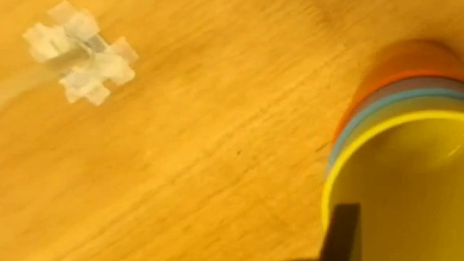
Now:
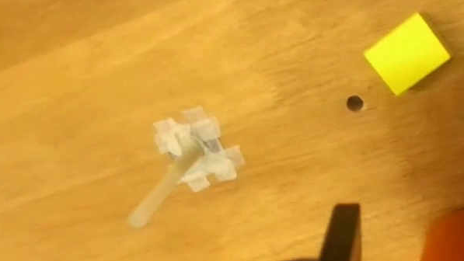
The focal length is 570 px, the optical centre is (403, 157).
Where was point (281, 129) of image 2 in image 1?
[163, 4]
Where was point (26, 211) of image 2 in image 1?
out of view
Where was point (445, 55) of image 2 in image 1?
out of view
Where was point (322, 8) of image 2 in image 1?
out of view
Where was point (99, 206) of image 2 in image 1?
[3, 148]
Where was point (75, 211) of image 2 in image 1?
out of view
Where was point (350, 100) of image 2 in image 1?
out of view
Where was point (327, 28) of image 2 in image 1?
out of view
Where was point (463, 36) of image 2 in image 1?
out of view
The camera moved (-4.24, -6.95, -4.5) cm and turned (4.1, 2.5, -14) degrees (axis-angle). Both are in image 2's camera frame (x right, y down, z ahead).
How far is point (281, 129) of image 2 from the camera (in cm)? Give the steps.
Same point in image 1: (163, 4)
Lens distortion: small
Corrected for the turn = (163, 4) rotated by (-4.1, -2.5, 14) degrees = (178, -12)
Shift in y = -12 − 129 = -141 px
Pixels from centre = -12 − 157 = -169 px
Depth = (focal length × move down − pixels from centre × move ahead) / shift = (570 × (-6.95) − (-169) × (-4.5)) / (-141) = (-3961.5 − 760.5) / (-141) = -4722 / (-141) = 33.5 cm
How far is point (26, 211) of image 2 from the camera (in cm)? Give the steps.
Same point in image 1: out of view, so can't triangulate
Estimated depth ≈ 36.1 cm
